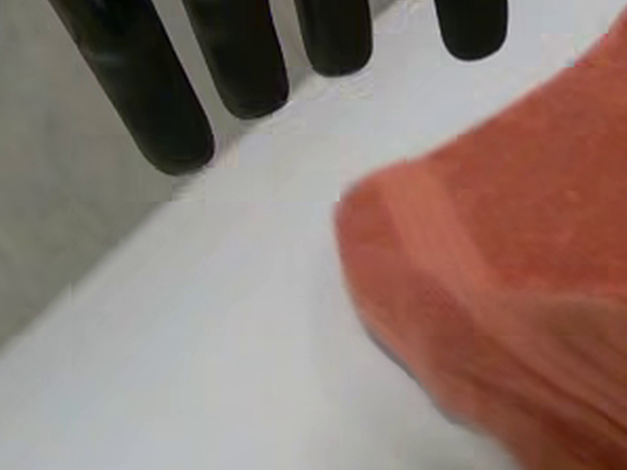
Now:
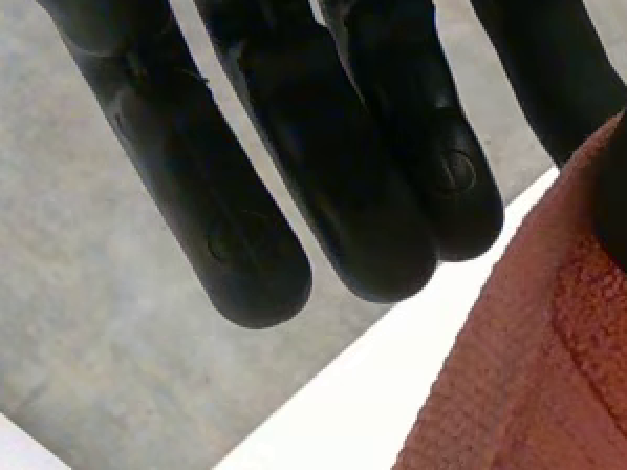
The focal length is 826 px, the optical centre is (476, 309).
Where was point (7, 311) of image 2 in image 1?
out of view
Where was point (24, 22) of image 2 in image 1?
out of view
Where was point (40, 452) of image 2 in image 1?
out of view
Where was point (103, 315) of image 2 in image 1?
out of view
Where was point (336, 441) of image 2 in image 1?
out of view
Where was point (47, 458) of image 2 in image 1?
out of view
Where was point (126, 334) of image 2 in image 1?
out of view
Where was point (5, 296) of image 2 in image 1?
out of view
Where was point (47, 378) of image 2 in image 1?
out of view
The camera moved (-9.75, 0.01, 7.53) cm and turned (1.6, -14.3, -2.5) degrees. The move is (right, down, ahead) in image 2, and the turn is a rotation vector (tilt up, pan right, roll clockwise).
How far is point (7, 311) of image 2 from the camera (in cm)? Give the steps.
Same point in image 1: out of view, so can't triangulate
Estimated depth: about 59.5 cm
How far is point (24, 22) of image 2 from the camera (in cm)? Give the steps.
Same point in image 1: out of view, so can't triangulate
Estimated depth: about 54.8 cm
